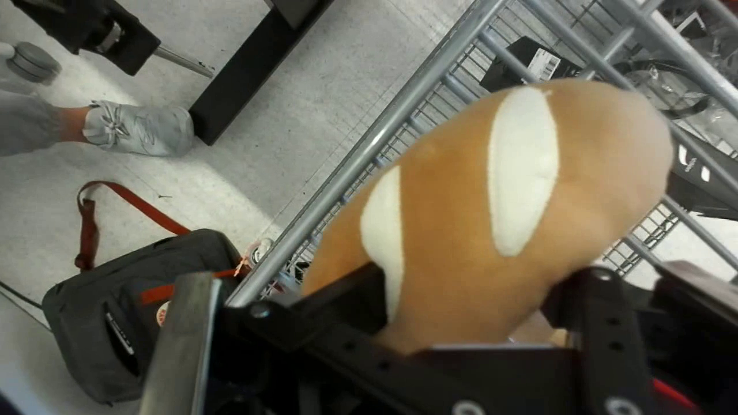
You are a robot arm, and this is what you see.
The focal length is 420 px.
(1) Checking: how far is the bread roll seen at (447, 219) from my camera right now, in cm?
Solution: Approximately 13.1cm.
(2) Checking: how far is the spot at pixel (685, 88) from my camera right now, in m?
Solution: Somewhere near 0.597m.
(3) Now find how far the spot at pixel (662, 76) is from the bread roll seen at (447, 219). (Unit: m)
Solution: That's roughly 0.646m.
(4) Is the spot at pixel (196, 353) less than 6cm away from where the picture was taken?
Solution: no
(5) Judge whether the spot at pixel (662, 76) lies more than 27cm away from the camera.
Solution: yes
